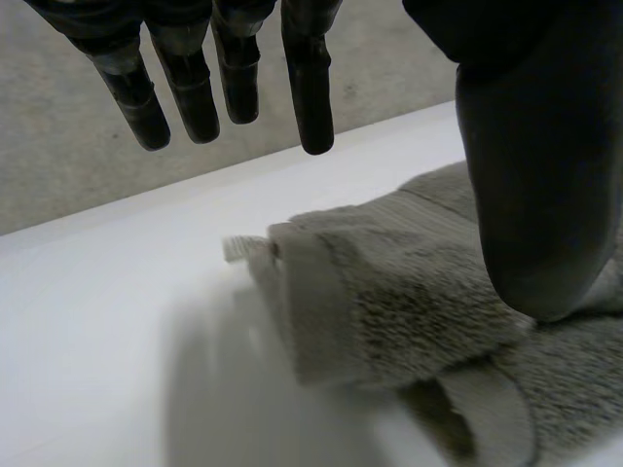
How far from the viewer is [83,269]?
0.377m

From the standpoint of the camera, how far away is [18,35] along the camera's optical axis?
21.02 inches

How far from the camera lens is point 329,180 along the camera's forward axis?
445 mm

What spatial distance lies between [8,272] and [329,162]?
15.93 inches

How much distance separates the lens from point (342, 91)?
2.363ft

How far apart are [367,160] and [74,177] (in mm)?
469

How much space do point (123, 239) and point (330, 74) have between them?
47.5 centimetres

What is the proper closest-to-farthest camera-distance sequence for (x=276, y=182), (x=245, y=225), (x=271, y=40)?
(x=245, y=225) < (x=276, y=182) < (x=271, y=40)

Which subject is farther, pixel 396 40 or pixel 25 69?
pixel 396 40

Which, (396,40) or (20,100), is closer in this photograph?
(20,100)

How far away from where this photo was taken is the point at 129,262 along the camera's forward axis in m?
0.365

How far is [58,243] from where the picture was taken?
0.476m

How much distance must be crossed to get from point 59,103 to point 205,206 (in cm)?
31.8

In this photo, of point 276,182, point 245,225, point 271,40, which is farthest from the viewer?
point 271,40

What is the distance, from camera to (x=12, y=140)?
568mm

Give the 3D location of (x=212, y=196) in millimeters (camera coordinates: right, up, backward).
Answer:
(-134, 55, -515)

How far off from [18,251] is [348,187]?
43.1 cm

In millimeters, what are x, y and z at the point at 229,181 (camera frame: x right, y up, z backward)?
(-125, 83, -574)

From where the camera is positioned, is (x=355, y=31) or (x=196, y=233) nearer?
(x=196, y=233)

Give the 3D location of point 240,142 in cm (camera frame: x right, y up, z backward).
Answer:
(-12.8, 16.9, -68.5)

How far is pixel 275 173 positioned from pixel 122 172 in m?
0.278

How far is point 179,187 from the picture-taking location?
0.624 meters

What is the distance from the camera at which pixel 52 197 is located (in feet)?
1.996
